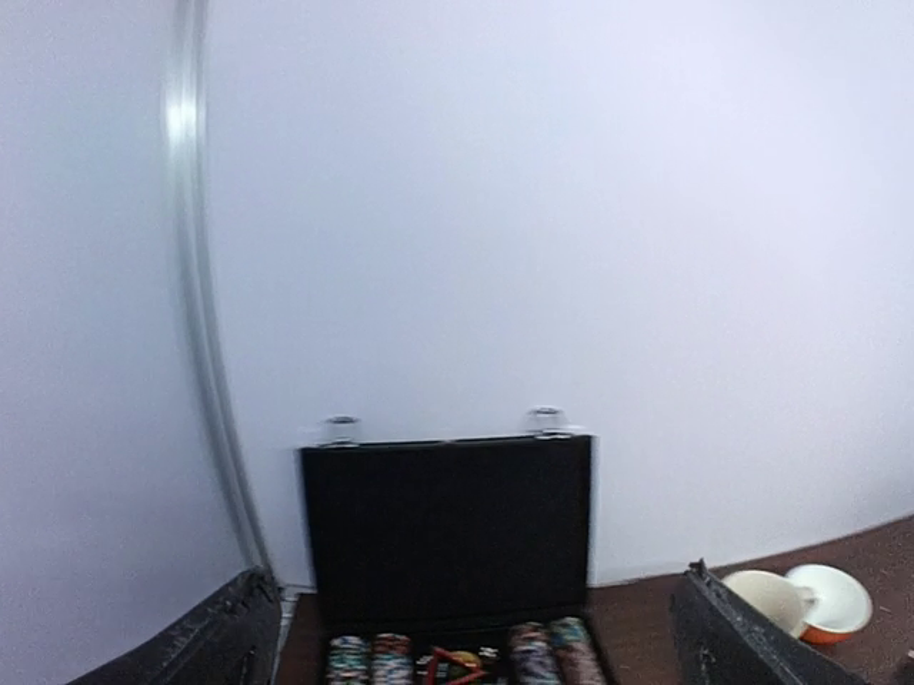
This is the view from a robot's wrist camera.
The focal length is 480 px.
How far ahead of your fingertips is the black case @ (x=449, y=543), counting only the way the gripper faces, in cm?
The black case @ (x=449, y=543): 27.9 centimeters.

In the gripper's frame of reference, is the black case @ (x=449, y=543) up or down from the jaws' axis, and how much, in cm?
The gripper should go 28.0 centimeters down.

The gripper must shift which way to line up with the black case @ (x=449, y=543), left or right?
Left, judging by the image.

